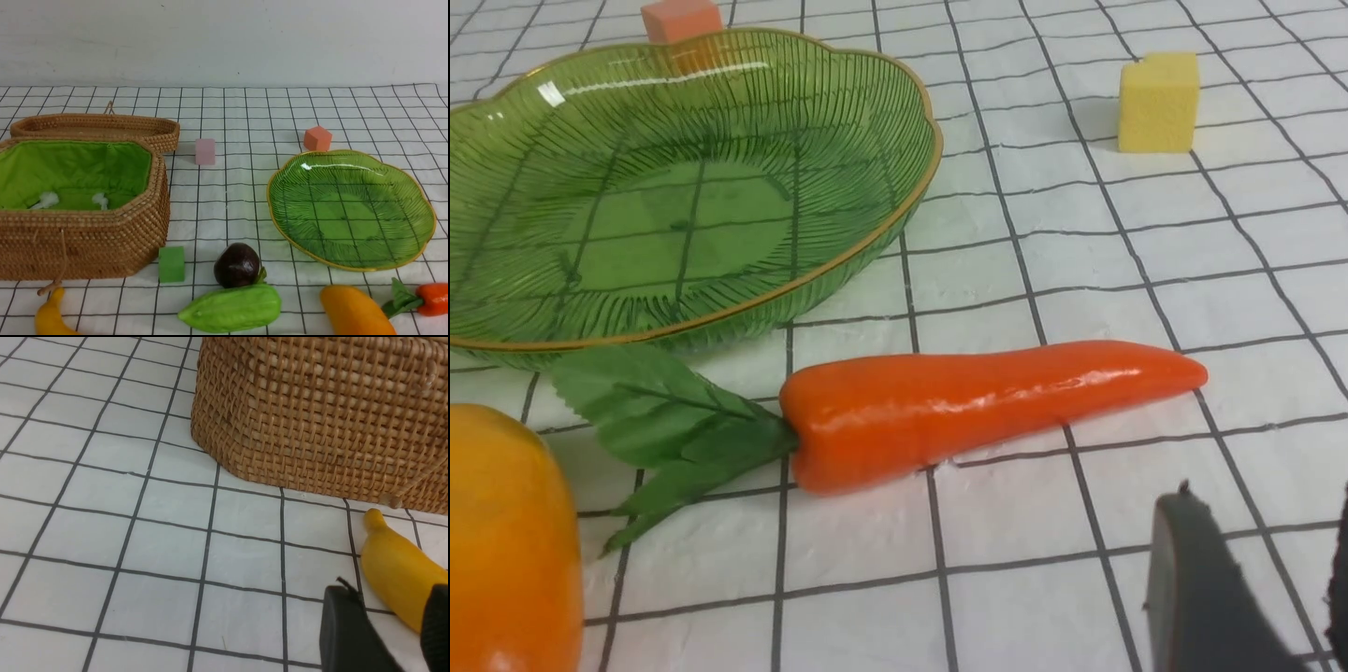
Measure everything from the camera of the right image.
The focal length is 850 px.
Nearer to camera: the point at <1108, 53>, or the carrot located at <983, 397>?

That would be the carrot located at <983, 397>.

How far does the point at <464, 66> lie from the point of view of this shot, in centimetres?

Its depth is about 59.8cm.

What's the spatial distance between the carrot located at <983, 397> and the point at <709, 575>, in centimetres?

My estimate is 10.2cm.

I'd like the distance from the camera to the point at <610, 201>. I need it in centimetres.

Depth: 43.4cm.

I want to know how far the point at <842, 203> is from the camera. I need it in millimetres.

It's 412mm away.

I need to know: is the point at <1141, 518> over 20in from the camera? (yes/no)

No.

